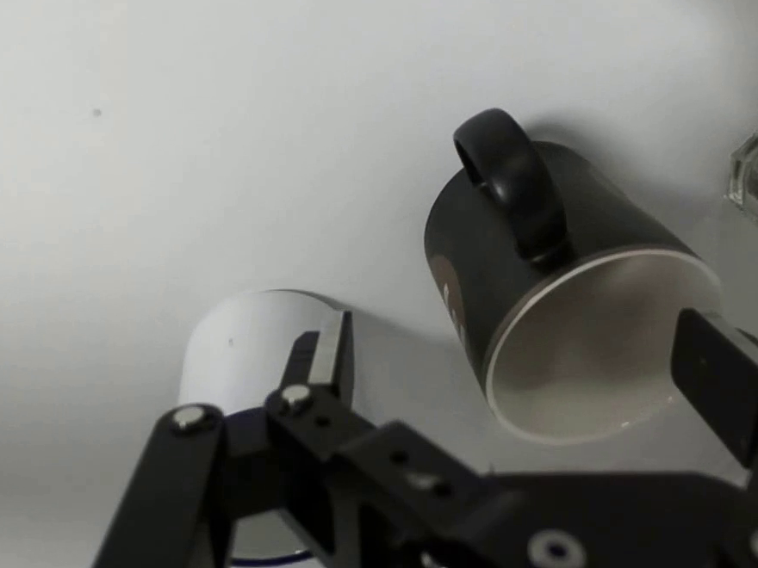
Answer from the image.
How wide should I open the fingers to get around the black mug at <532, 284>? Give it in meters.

0.083m.

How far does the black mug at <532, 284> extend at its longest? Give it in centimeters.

11.6cm.

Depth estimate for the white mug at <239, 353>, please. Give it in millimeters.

247mm.

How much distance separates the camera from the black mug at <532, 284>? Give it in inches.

7.6in.

